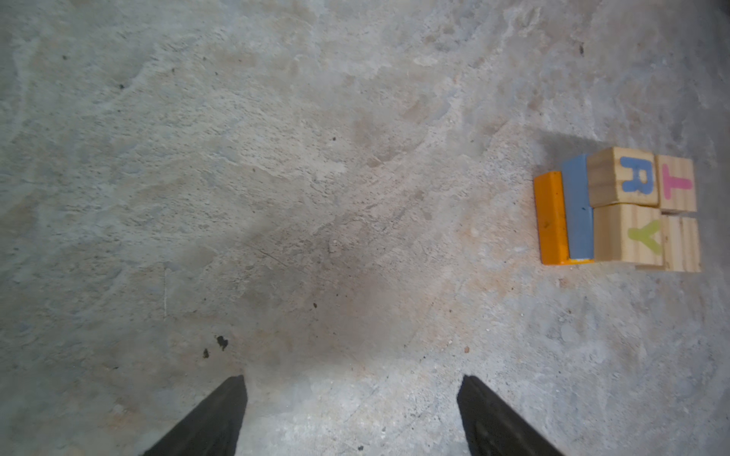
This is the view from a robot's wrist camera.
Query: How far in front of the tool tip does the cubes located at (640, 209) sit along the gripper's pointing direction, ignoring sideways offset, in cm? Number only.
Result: 7.0
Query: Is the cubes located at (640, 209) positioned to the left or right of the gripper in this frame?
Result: right
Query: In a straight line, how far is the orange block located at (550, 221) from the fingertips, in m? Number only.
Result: 0.165
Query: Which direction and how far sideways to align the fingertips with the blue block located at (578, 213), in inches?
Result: 5.6 to the right
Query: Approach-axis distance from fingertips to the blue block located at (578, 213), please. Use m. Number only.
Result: 0.086
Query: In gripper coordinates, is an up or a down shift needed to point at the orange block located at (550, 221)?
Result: up
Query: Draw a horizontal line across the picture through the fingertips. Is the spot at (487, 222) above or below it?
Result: above
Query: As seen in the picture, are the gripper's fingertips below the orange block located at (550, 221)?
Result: yes
